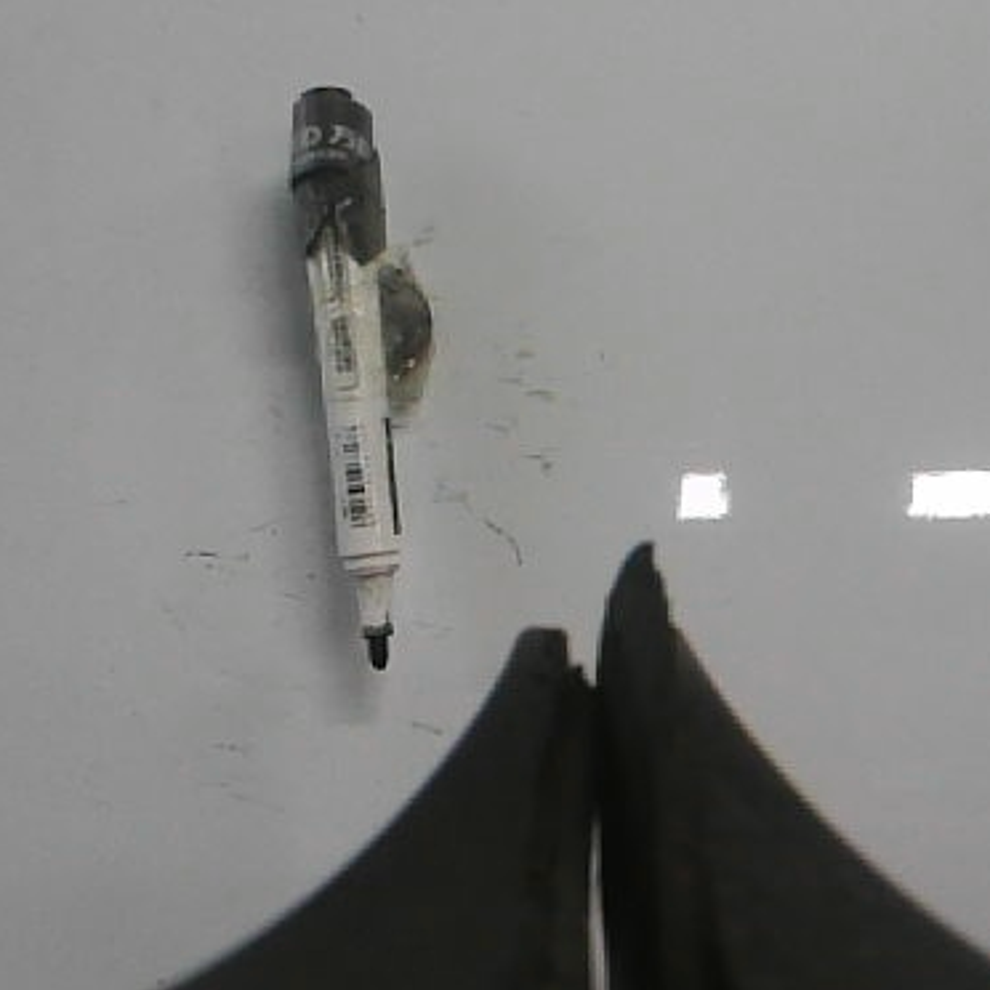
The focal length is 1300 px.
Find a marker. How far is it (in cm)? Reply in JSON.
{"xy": [333, 163], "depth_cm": 30.4}
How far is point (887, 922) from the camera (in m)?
0.075
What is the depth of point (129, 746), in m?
0.318
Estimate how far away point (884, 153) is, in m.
0.339
